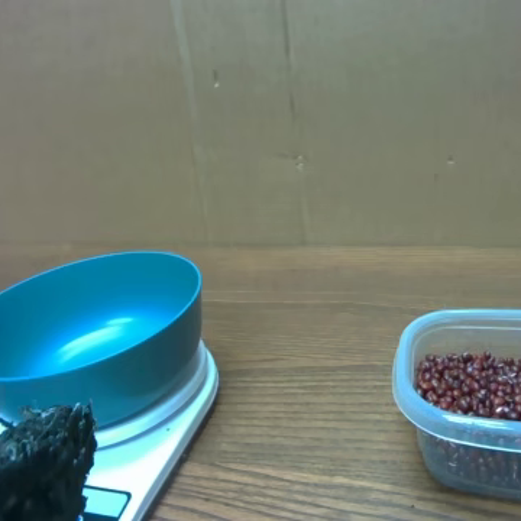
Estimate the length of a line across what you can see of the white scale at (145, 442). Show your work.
True size ≈ 4.5 cm
Edge pixels: (123, 419), (182, 455)
Size in pixels = √((182 - 123)² + (455 - 419)²) = 69 px
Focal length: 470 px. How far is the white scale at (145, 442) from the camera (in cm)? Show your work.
Depth = focal length × true size / size in pixels = 470 × 4.5 / 69 = 30.7 cm
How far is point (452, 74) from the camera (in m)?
0.534
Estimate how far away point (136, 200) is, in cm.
68.6
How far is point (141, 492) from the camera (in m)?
0.280
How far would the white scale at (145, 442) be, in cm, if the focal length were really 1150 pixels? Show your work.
Depth = focal length × true size / size in pixels = 1150 × 4.5 / 69 = 75.0 cm
